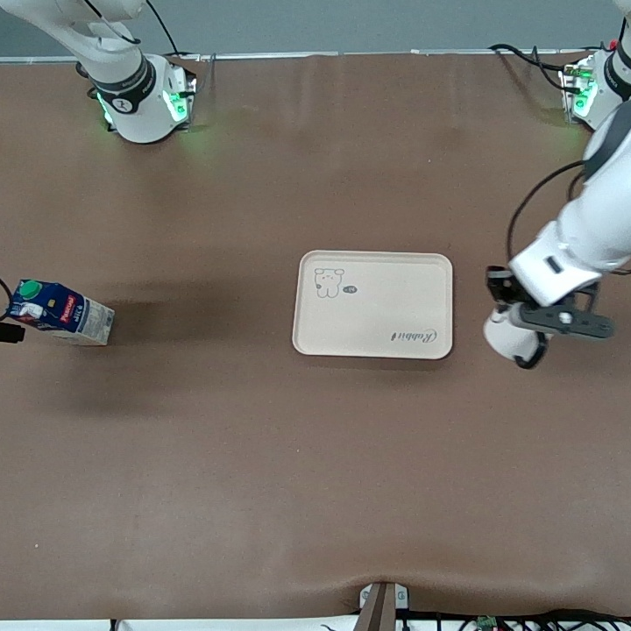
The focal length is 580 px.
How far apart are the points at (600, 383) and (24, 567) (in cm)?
106.4
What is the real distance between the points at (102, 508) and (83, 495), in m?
0.046
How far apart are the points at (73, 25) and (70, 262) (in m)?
0.446
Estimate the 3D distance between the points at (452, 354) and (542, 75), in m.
0.704
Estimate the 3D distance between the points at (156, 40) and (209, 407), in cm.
200.0
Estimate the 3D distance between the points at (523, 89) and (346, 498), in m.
0.967
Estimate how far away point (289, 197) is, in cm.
123.0
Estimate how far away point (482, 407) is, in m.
1.061
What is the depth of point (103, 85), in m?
1.126
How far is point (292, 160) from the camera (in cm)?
126.7
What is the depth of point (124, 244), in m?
1.202
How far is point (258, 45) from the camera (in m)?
2.389
